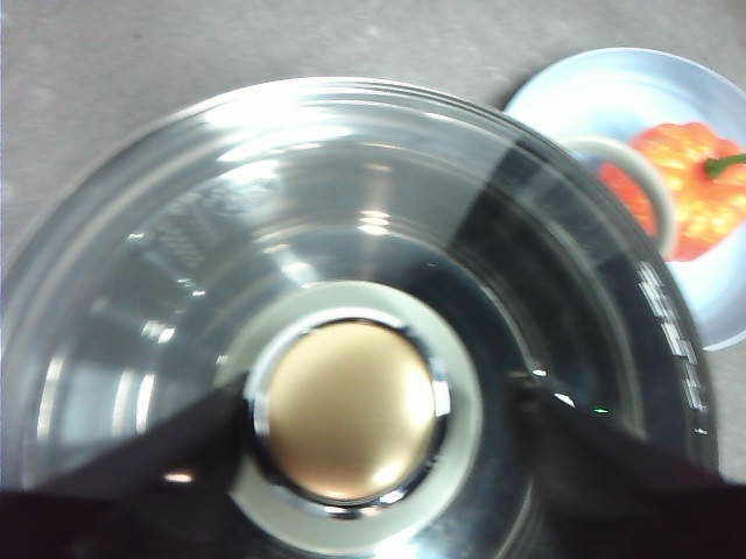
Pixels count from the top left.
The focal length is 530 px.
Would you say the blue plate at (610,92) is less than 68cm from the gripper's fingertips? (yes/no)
yes

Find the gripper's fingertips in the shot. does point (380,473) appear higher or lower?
lower

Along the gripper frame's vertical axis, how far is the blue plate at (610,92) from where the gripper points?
up by 6.5cm

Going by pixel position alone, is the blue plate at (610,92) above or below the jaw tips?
above

